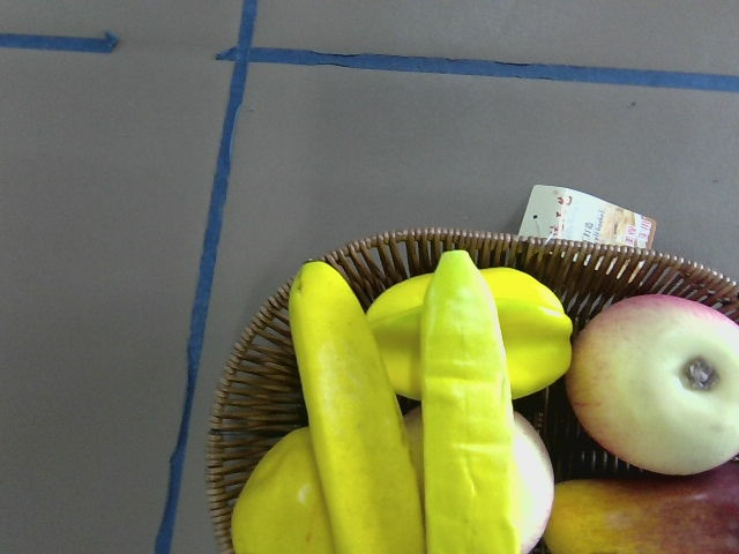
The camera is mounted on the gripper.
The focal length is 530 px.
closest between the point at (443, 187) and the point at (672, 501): The point at (672, 501).
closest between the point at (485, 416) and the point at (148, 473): The point at (485, 416).
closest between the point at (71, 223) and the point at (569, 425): The point at (569, 425).
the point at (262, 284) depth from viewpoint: 12.9 in.
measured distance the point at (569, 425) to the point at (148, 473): 9.7 in.
